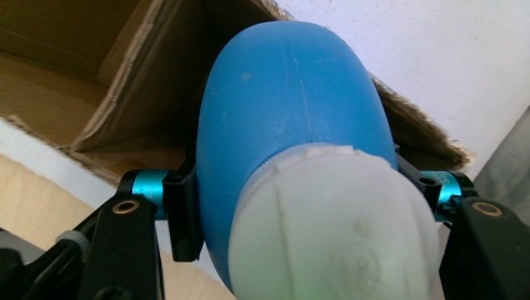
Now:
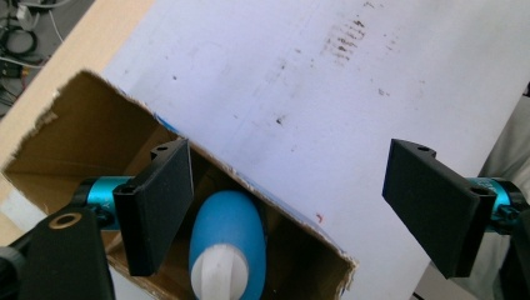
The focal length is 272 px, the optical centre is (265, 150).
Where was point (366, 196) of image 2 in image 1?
[416, 95]
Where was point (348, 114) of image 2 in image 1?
out of view
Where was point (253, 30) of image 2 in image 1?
out of view
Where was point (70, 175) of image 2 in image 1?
[12, 54]
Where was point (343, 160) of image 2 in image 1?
[390, 48]
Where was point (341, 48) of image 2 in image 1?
out of view
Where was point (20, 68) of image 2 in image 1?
out of view
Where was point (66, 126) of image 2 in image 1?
out of view
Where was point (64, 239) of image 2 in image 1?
on the gripper
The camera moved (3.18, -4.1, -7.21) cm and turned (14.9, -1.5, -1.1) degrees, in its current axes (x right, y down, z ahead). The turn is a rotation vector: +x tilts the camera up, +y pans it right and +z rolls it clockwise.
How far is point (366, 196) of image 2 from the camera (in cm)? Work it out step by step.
Match in image 1: (416, 95)
Lens distortion: small
With the camera's turn undone = (416, 95) rotated by (-14.9, 1.5, 1.1) degrees = (423, 169)
Parallax in x = 423 − 366 = 57 px
Pixels from centre = 423 − 265 = 158 px
Depth = (focal length × move right − pixels from centre × move ahead) ÷ parallax = (272 × 3.18 − 158 × (-7.21)) ÷ 57 = (864.96 − (-1139.18)) ÷ 57 = 2004.14 ÷ 57 = 35.2 cm
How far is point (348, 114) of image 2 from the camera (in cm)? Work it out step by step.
Match in image 1: out of view, so can't triangulate
Depth ≈ 36.3 cm
